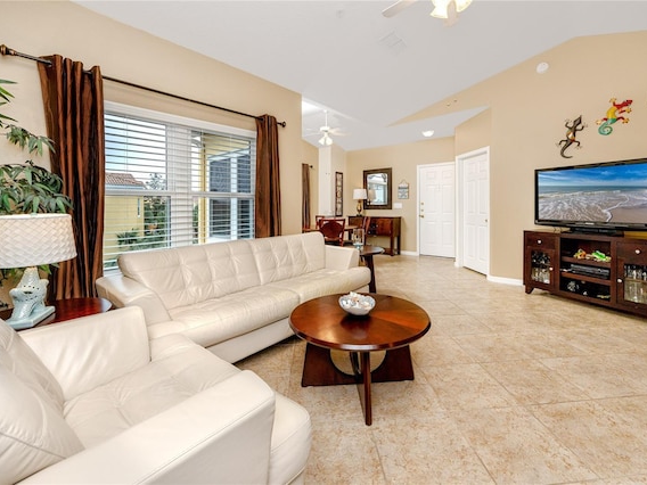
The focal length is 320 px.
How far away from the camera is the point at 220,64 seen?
3.18 metres

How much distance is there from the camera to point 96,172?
232 centimetres

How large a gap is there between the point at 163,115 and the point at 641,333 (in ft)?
14.9

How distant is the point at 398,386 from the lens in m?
1.98

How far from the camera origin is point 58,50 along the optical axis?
2240 millimetres

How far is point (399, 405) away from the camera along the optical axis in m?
1.78

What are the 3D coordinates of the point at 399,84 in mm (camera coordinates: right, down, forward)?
(1013, -2107, 4290)

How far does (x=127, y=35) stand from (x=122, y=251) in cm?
172

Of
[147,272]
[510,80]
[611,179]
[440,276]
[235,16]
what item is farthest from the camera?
[440,276]

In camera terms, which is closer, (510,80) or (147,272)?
(147,272)

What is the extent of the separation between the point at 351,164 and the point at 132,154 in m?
5.85

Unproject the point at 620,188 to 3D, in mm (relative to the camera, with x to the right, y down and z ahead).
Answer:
(2986, -543, 3222)

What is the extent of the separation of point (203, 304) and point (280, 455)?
1.57 metres

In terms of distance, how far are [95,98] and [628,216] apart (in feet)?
15.7

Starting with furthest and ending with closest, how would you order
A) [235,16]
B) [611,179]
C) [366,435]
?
[611,179]
[235,16]
[366,435]

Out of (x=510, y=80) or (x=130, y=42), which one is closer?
(x=130, y=42)

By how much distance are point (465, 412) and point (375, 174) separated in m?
6.30

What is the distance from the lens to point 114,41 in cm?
250

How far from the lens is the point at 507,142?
4339mm

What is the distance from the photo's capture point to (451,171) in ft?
21.2

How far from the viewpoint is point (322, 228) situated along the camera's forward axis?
17.2ft

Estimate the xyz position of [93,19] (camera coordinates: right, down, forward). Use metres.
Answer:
(-1.70, -1.65, 2.38)
